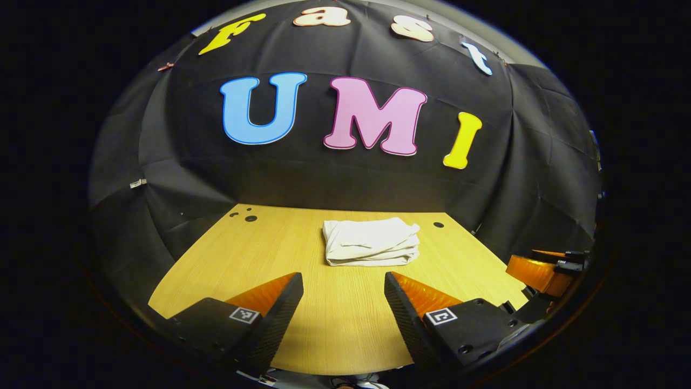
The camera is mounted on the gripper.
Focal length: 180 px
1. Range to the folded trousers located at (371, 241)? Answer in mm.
563mm
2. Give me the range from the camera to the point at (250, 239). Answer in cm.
53.6cm
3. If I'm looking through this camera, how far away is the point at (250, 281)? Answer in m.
0.356m
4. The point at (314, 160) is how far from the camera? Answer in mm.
640mm
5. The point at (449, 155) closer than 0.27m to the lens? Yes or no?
No
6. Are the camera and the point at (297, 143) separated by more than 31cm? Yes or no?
Yes
